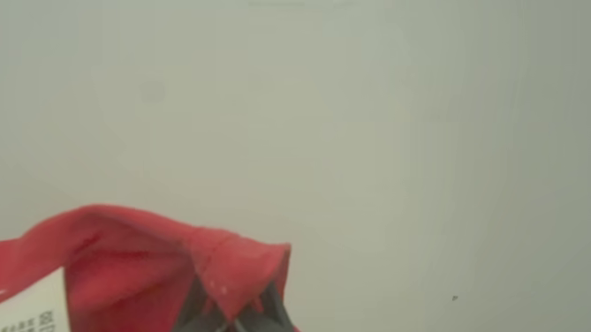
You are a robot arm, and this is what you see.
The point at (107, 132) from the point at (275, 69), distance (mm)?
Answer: 184
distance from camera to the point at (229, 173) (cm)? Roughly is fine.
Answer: 45
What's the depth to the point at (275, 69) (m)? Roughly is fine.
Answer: 0.45
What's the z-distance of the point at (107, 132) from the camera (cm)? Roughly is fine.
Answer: 44
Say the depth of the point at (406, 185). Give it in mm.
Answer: 459
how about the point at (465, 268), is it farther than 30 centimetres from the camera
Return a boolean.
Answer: true
